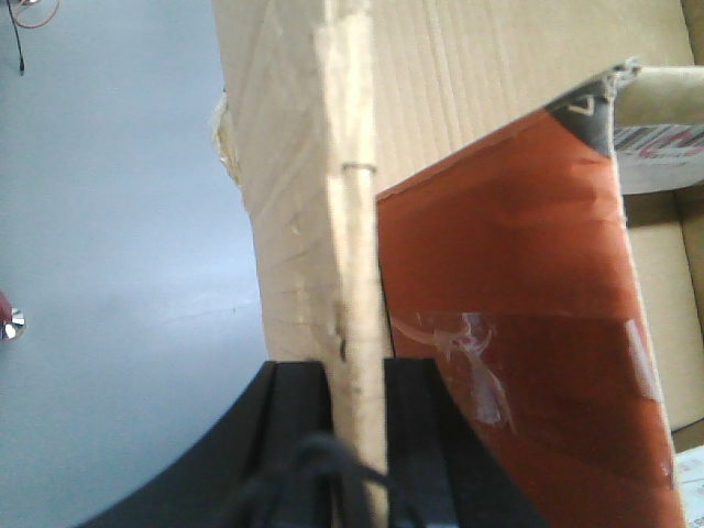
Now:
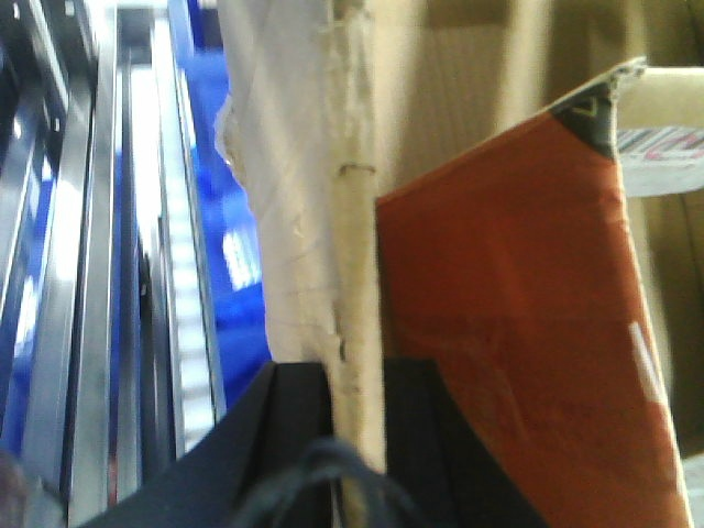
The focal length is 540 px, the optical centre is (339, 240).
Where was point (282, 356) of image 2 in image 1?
[280, 355]
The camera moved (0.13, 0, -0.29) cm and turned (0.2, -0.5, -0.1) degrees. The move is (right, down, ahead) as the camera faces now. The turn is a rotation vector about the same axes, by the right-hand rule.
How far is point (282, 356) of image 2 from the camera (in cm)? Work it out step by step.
Same point in image 1: (280, 355)
Lens distortion: small
With the camera's turn undone = (280, 355) rotated by (-0.2, 0.5, 0.1) degrees = (285, 357)
Disparity in x = 285 − 282 = 3 px, too small to triangulate
Depth ≈ 16.6 cm
